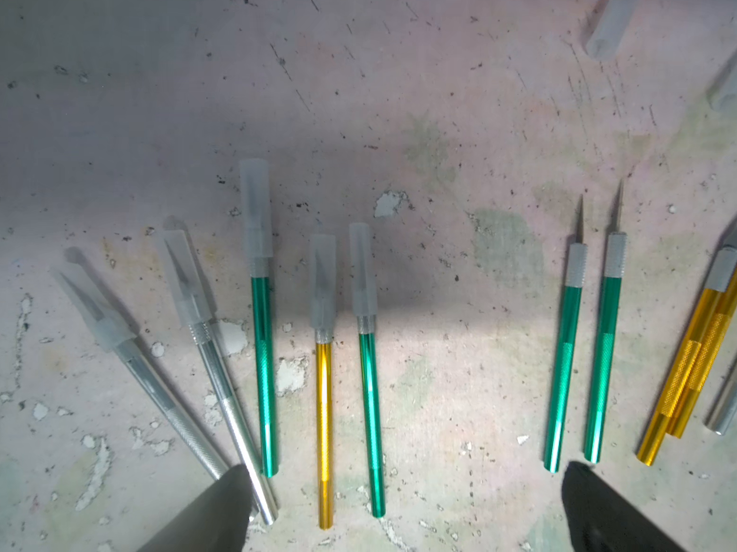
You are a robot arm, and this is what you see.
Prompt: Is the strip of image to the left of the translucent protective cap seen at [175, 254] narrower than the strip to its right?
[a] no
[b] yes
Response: [b]

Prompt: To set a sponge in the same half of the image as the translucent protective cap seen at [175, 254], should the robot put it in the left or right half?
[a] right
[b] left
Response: [b]

